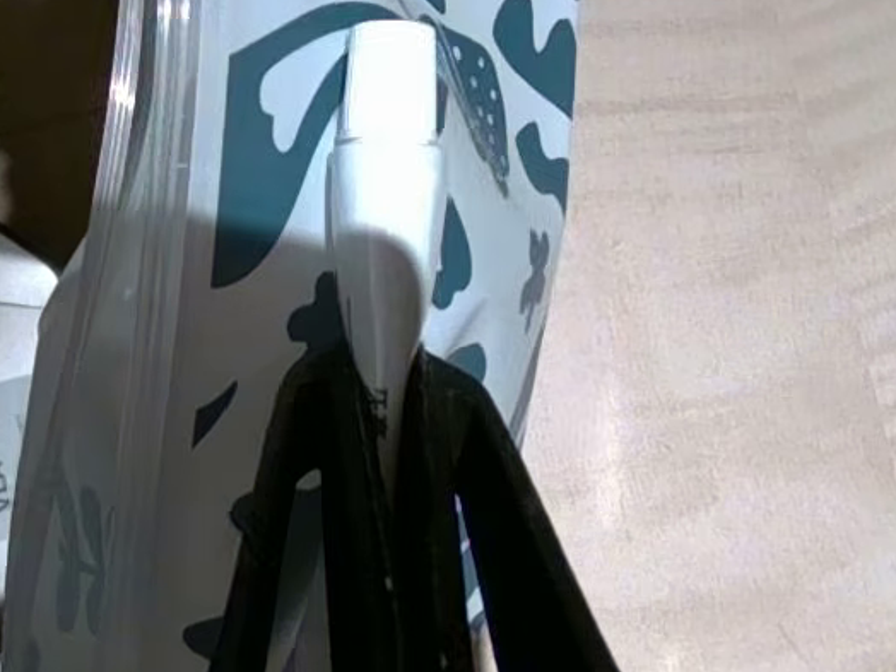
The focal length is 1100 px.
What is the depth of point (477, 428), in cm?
10.6
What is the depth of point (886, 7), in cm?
24.3
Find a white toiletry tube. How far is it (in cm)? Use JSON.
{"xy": [382, 178], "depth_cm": 10.8}
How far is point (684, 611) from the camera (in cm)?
23.7
